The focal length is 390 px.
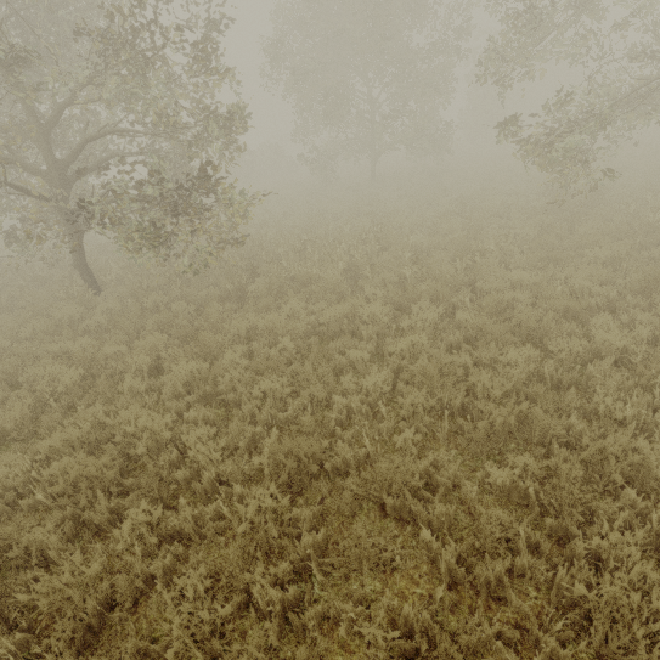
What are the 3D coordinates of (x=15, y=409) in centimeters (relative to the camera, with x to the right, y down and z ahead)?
(-485, 122, 578)

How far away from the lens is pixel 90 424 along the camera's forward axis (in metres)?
5.36

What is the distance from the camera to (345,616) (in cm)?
322

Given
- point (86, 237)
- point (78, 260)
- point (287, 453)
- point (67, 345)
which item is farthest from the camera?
point (86, 237)

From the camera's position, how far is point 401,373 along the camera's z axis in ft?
18.9

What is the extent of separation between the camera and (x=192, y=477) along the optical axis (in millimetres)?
4829

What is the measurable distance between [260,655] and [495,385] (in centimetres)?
362

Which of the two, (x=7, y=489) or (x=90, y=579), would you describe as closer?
(x=90, y=579)

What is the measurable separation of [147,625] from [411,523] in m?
2.58

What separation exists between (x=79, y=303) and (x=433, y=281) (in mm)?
9023

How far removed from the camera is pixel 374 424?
5.15 meters

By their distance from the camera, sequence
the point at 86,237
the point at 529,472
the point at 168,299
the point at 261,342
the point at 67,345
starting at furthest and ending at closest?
1. the point at 86,237
2. the point at 168,299
3. the point at 67,345
4. the point at 261,342
5. the point at 529,472

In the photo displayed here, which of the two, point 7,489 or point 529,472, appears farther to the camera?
point 7,489

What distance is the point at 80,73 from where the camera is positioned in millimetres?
8014

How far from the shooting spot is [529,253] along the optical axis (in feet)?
29.5

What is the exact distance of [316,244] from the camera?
37.1ft

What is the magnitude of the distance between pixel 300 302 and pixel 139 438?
4104mm

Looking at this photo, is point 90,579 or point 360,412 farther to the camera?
point 360,412

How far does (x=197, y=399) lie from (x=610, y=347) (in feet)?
20.3

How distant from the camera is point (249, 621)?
11.2 ft

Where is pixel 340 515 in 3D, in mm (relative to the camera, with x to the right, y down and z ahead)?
(108, 2008, 4242)

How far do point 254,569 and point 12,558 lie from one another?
269 centimetres

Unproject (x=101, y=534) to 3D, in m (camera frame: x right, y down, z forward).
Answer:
(-2.63, 2.34, 4.37)
